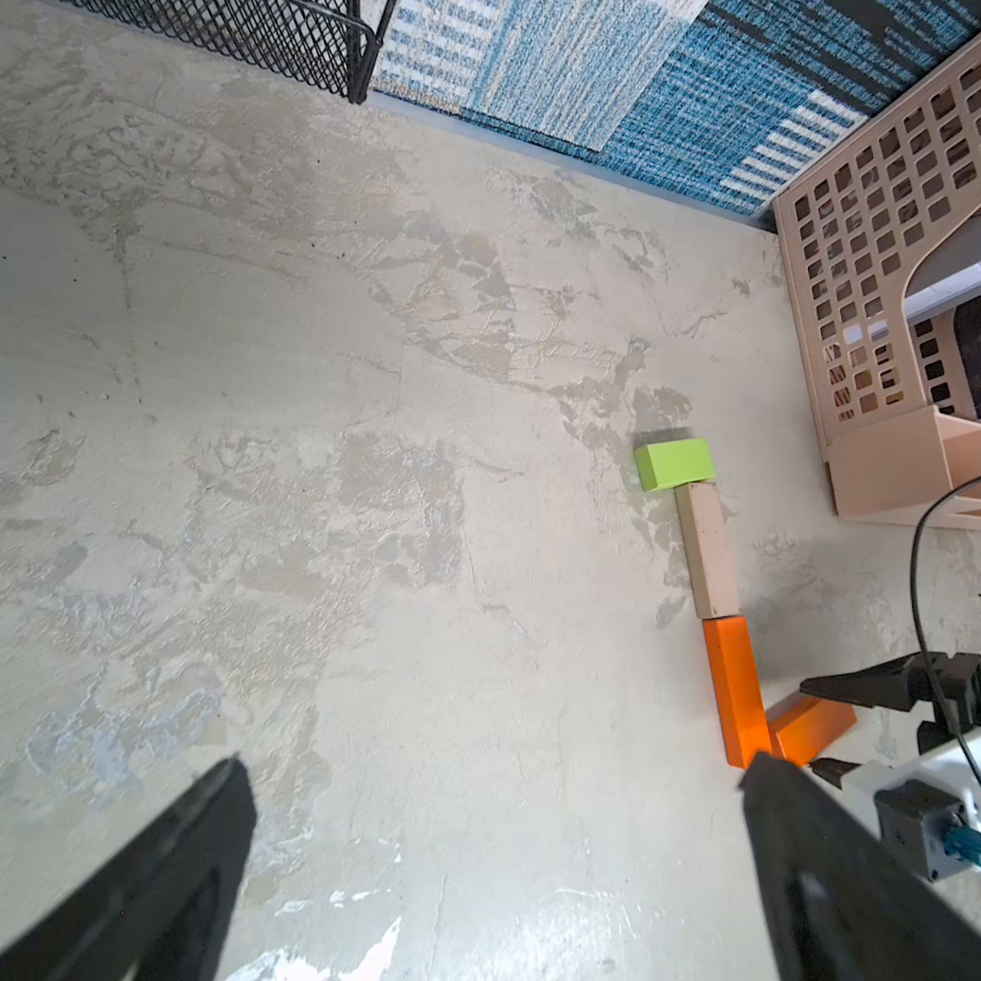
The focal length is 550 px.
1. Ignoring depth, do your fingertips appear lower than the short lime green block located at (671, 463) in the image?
yes
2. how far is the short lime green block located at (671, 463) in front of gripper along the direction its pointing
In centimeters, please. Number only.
28.9
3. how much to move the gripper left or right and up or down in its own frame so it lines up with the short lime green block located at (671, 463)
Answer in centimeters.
right 10.7 / down 8.0
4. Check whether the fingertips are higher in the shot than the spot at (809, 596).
no
